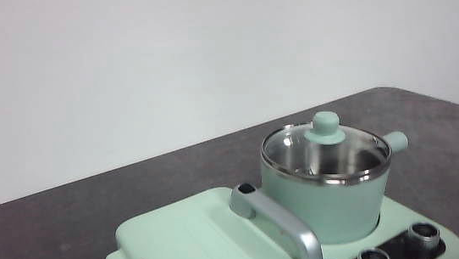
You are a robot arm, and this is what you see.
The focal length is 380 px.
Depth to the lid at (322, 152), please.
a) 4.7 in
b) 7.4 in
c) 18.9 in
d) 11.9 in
c
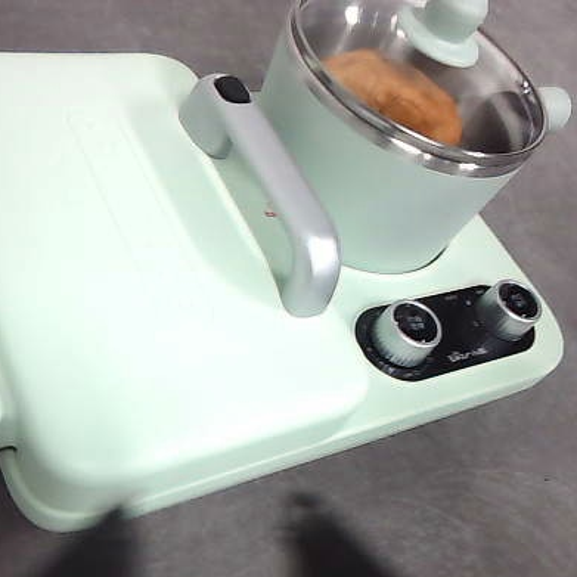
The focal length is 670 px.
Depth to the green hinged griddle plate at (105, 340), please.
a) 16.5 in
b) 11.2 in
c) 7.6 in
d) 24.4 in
b
